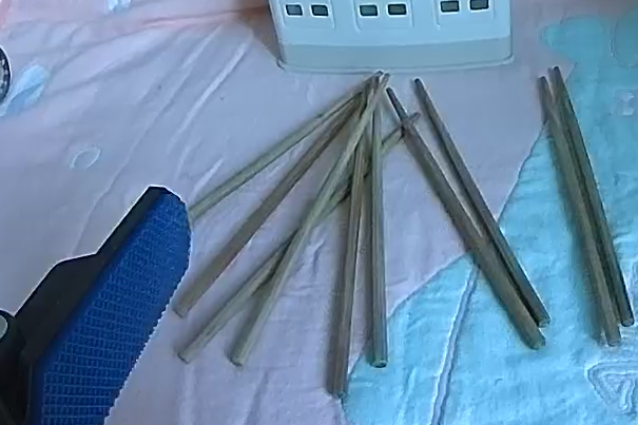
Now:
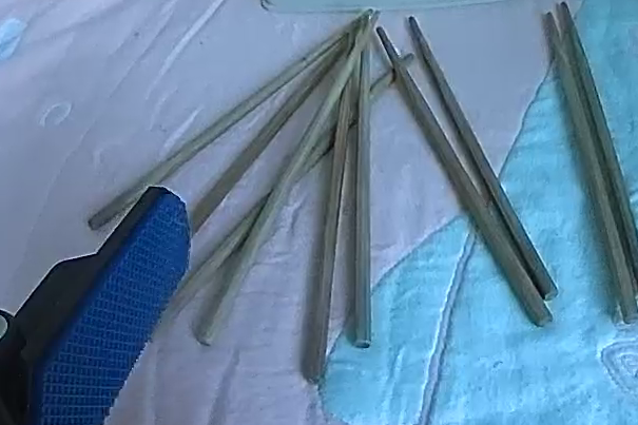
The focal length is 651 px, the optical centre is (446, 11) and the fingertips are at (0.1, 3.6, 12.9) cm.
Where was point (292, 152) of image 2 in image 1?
[312, 199]
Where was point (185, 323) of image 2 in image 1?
[218, 347]
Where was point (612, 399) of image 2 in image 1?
[597, 410]
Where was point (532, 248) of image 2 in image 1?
[527, 282]
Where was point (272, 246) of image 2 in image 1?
[296, 281]
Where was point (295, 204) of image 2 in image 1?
[317, 244]
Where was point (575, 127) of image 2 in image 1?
[565, 179]
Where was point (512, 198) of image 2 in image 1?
[510, 240]
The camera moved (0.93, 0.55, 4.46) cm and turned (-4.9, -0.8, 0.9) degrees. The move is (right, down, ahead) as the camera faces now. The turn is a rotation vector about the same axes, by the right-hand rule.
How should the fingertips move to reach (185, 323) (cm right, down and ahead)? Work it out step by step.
Same point in image 1: (218, 347)
Lens distortion: too large to triangulate
Depth ≈ 25.0 cm
Right of the camera ≈ -11.7 cm
Down from the camera ≈ 14.0 cm
Offset = (right, down, depth) - fingertips = (-11.7, 14.0, 25.0) - (0.1, 3.6, 12.9) = (-11.8, 10.4, 12.1) cm
Is that point where the fingertips would close? no
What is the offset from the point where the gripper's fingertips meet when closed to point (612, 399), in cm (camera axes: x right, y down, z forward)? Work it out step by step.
Same point in image 1: (597, 410)
Lens distortion: too large to triangulate
Depth ≈ 20.7 cm
Right of the camera ≈ 6.2 cm
Down from the camera ≈ 14.6 cm
Offset = (right, down, depth) - fingertips = (6.2, 14.6, 20.7) - (0.1, 3.6, 12.9) = (6.1, 11.0, 7.8) cm
Is that point where the fingertips would close? no
